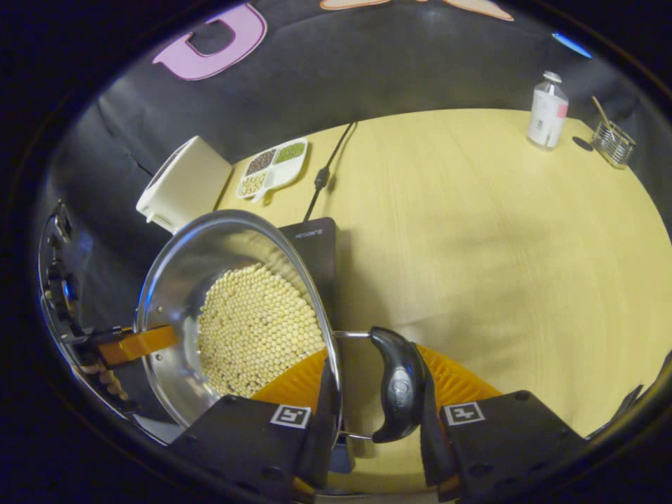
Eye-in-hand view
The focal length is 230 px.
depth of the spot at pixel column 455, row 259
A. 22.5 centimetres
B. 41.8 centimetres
A
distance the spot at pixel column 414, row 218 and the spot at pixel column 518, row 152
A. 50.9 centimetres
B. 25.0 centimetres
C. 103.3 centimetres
B
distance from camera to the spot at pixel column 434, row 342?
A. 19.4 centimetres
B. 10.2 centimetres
A
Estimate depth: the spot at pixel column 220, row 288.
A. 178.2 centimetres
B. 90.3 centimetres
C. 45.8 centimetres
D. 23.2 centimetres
D
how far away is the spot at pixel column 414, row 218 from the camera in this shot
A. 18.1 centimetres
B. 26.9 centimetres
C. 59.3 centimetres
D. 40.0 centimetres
B
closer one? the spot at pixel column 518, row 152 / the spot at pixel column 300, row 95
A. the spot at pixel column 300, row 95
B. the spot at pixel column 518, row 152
B
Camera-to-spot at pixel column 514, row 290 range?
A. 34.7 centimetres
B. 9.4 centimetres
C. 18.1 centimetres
C
